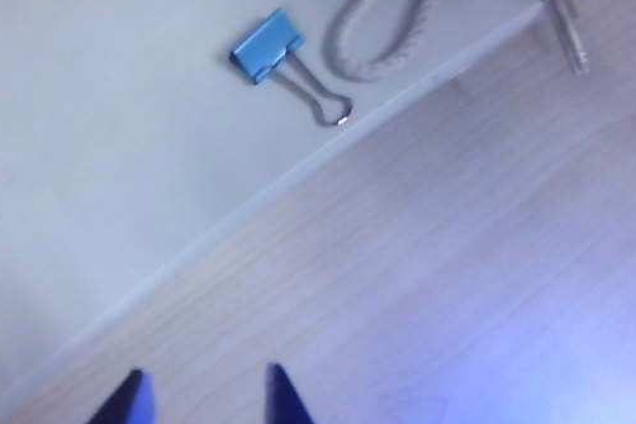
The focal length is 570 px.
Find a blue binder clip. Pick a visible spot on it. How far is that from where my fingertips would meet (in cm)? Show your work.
Where the fingertips would meet: pixel (210, 383), depth ~ 9.5 cm
Blue binder clip: pixel (274, 43), depth ~ 21.1 cm
Forward = object depth - fingertip depth = 21.1 - 9.5 = 11.6 cm
Right of the fingertips ~ 1.2 cm
Down from the fingertips ~ -7.8 cm
Straight-line distance = sqrt(forward**2 + right**2 + down**2) = sqrt(11.6**2 + 1.2**2 + (-7.8)**2) = 14.0 cm
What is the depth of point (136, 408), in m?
0.09
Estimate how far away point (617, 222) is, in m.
0.26
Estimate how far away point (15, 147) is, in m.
0.21
